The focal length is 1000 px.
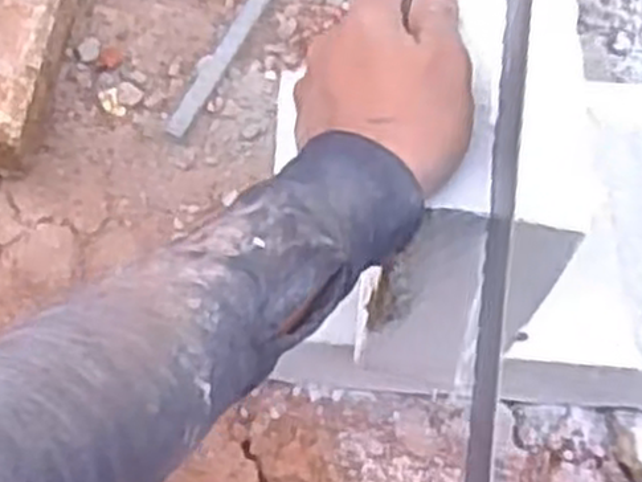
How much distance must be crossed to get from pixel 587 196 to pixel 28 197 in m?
0.377

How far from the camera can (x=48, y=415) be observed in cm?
28.6

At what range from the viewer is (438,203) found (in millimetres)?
409

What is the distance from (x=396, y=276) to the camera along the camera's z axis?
466mm

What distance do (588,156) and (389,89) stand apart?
0.996 ft

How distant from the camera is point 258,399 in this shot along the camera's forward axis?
660 millimetres

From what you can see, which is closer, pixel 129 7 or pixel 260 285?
pixel 260 285

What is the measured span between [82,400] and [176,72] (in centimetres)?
48.6

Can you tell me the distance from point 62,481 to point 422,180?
0.179m

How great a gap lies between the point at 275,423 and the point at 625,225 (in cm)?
25.2

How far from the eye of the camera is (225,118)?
2.435 feet

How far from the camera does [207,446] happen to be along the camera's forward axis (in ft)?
2.102

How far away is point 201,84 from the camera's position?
2.438 ft

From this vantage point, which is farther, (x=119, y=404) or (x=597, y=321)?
(x=597, y=321)

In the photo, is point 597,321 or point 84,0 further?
point 84,0

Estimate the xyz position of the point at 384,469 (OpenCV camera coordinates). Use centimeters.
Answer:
(3.8, 14.2, 63.8)

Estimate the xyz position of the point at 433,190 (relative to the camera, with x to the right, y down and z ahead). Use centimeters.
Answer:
(4.4, -2.0, 40.0)

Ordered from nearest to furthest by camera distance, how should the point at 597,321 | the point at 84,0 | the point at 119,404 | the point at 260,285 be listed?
the point at 119,404 < the point at 260,285 < the point at 597,321 < the point at 84,0

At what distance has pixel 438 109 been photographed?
0.396m

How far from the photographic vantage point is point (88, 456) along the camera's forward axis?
292mm

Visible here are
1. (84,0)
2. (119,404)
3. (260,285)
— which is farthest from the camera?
(84,0)

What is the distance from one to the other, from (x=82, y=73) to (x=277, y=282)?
0.450 m

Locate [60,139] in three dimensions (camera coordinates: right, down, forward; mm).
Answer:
(-192, -75, 717)
